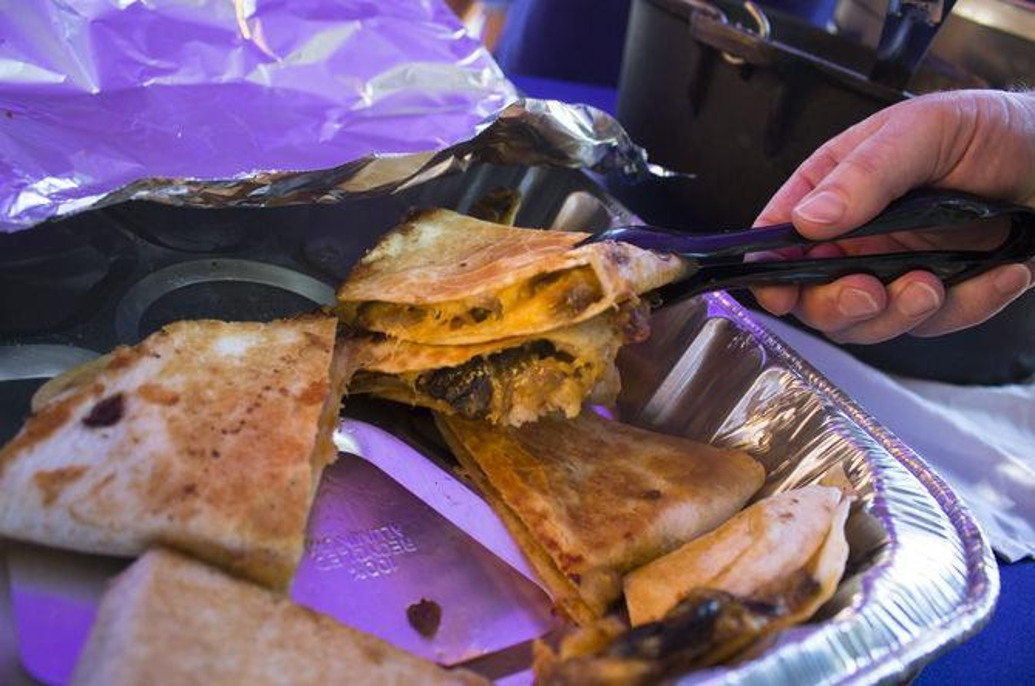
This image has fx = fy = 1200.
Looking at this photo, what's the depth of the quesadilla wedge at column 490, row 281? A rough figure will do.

38 cm

